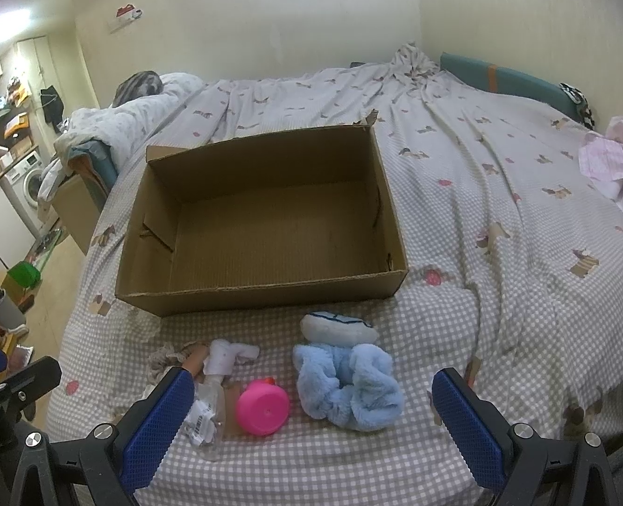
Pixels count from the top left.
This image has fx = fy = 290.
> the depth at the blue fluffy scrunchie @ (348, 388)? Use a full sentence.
Relative to the camera, the blue fluffy scrunchie @ (348, 388) sits at a depth of 19.4 cm.
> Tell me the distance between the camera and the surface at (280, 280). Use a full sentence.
The surface at (280, 280) appears at a camera distance of 33.0 cm.
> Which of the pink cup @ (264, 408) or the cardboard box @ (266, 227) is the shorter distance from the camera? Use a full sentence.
Weighing the pink cup @ (264, 408) against the cardboard box @ (266, 227) for camera distance, the nearer is the pink cup.
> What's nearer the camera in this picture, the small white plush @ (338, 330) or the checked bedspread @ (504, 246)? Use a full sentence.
Measured from the camera, the closer of the small white plush @ (338, 330) and the checked bedspread @ (504, 246) is the small white plush.
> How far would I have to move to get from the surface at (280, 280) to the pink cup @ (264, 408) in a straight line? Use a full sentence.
The pink cup @ (264, 408) lies at a distance from the surface at (280, 280) of about 15.9 cm.
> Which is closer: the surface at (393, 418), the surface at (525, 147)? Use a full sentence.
Measured from the camera, the closer of the surface at (393, 418) and the surface at (525, 147) is the surface at (393, 418).
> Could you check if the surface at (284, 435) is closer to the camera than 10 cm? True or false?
False
